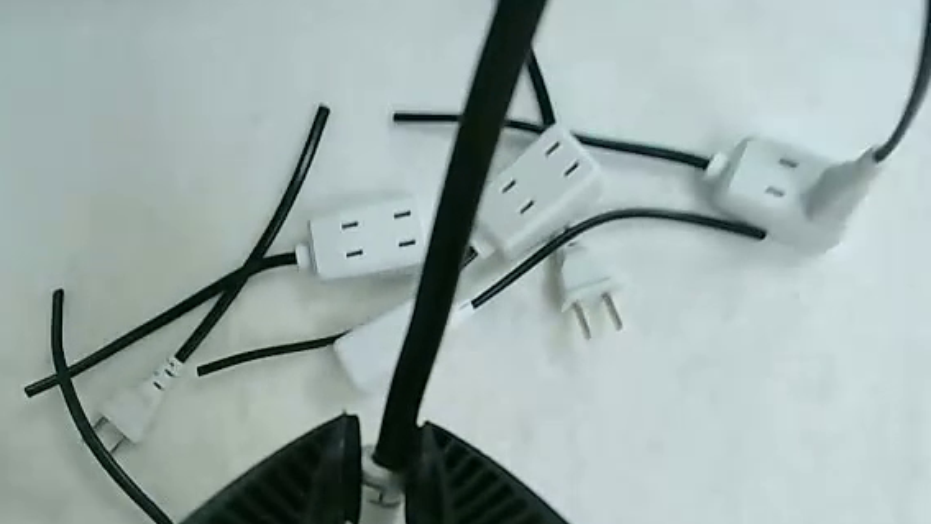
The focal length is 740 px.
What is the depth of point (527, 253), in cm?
31.5
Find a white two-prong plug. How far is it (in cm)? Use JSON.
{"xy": [127, 418], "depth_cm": 32.4}
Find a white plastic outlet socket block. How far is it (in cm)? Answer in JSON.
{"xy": [378, 237], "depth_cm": 30.7}
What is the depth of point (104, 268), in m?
0.347
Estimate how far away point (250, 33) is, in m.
0.350
